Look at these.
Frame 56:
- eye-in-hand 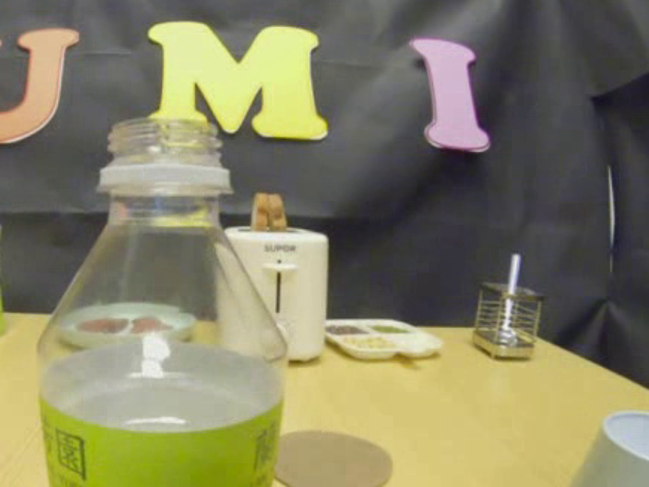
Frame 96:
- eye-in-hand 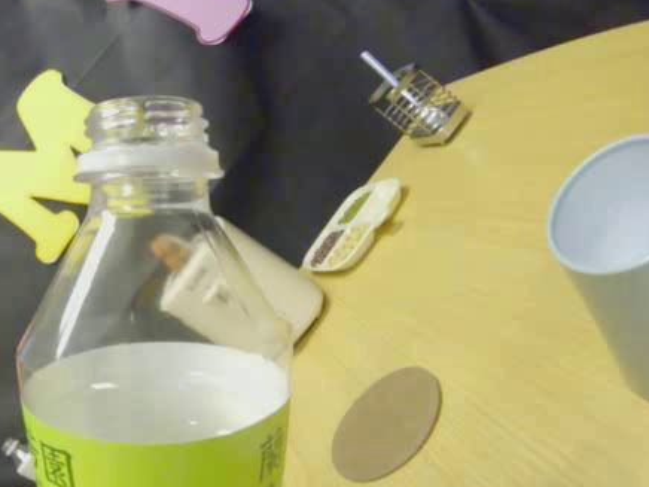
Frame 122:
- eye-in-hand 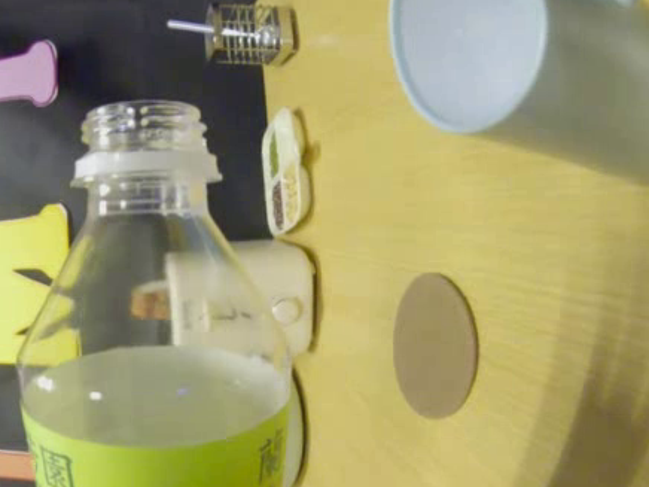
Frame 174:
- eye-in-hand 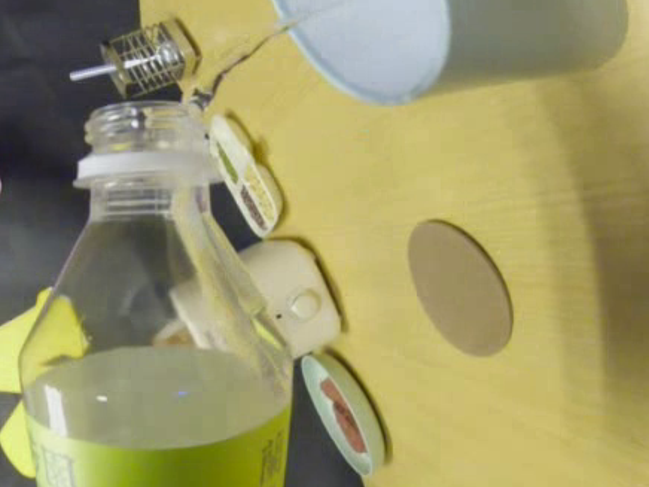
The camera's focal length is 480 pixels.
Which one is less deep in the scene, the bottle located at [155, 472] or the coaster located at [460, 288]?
bottle
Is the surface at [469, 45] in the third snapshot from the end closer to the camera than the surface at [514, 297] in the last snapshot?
no
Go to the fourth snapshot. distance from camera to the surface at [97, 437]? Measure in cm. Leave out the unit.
7.1
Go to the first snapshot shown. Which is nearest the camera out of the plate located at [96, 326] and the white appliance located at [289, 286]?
plate
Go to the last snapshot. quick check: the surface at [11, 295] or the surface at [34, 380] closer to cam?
surface at [34, 380]
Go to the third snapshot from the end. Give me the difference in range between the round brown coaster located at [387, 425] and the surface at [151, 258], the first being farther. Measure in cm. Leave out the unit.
22.2
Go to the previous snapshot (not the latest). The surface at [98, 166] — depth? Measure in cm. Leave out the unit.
8.9
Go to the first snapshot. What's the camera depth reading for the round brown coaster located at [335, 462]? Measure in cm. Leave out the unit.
28.7
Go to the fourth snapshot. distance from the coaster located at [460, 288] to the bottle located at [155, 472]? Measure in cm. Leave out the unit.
32.2
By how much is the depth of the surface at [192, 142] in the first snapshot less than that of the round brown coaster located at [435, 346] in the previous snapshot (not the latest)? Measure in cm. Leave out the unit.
22.2
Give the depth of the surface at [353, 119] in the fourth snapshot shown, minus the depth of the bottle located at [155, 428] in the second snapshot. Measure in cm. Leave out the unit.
32.3
